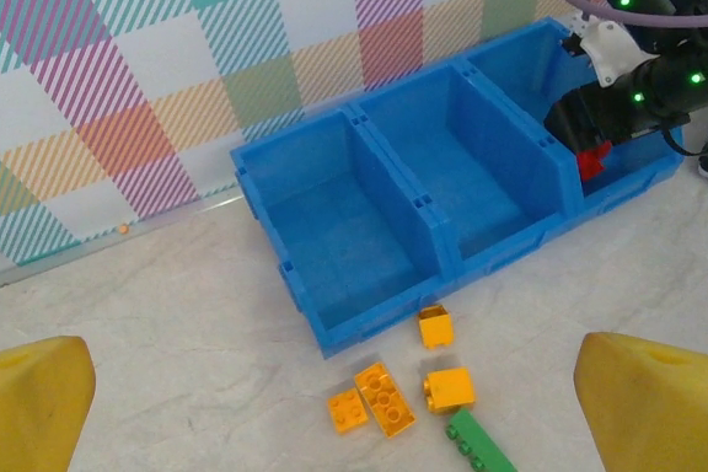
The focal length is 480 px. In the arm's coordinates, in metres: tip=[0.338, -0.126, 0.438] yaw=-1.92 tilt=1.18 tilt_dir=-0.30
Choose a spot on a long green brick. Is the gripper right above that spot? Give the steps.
Long green brick: at (473, 441)
Where the gripper would land: below the image
Offset right in the image ~ 0.083 m
Offset up in the image ~ 0.068 m
Image right, in the arm's axes = (cos(yaw), sin(yaw)) = (cos(-1.92), sin(-1.92)) = (-0.342, -0.940)
Image up, in the arm's axes = (-sin(yaw), cos(yaw)) = (0.940, -0.342)
Move = offset right * image right + offset up * image up = 0.083 * (-0.342, -0.940) + 0.068 * (0.940, -0.342) = (0.036, -0.101) m
Target = tip + move = (0.338, -0.126) + (0.036, -0.101) = (0.374, -0.227) m
Length of the move = sqrt(0.036**2 + (-0.101)**2) = 0.107 m
Lined up (within 0.02 m)? 0.107 >= 0.02, so no
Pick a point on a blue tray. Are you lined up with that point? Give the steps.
Blue tray: at (402, 194)
Where the gripper would land: below the image
Offset right in the image ~ 0.041 m
Offset up in the image ~ 0.278 m
Image right, in the arm's axes = (cos(yaw), sin(yaw)) = (cos(-1.92), sin(-1.92)) = (-0.342, -0.940)
Image up, in the arm's axes = (-sin(yaw), cos(yaw)) = (0.940, -0.342)
Move = offset right * image right + offset up * image up = 0.041 * (-0.342, -0.940) + 0.278 * (0.940, -0.342) = (0.247, -0.134) m
Target = tip + move = (0.338, -0.126) + (0.247, -0.134) = (0.585, -0.260) m
Length of the move = sqrt(0.247**2 + (-0.134)**2) = 0.281 m
Lined up (within 0.02 m)? 0.281 >= 0.02, so no
